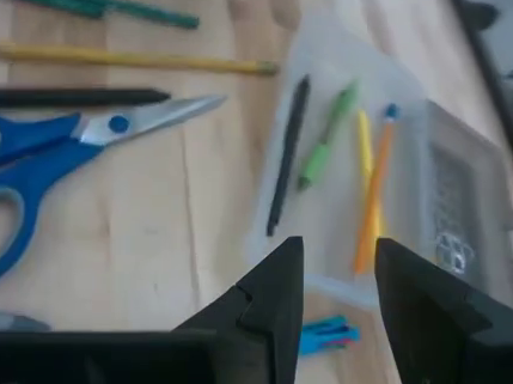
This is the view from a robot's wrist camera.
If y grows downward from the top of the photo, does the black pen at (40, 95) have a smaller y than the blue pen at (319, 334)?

yes

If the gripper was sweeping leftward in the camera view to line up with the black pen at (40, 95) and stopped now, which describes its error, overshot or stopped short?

stopped short

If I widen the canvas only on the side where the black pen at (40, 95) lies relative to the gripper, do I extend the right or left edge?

left

